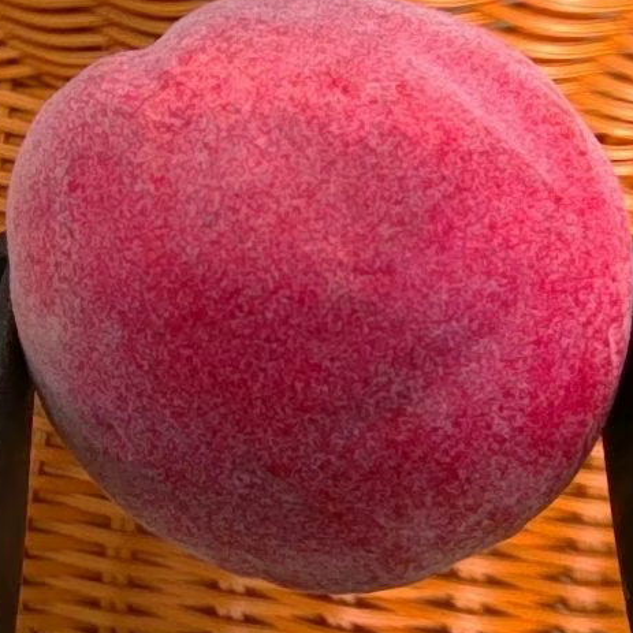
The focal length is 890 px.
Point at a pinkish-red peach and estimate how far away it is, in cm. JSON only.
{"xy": [320, 239], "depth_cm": 8.2}
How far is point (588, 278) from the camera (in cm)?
8.9
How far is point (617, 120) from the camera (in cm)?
17.7
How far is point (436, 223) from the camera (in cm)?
8.3
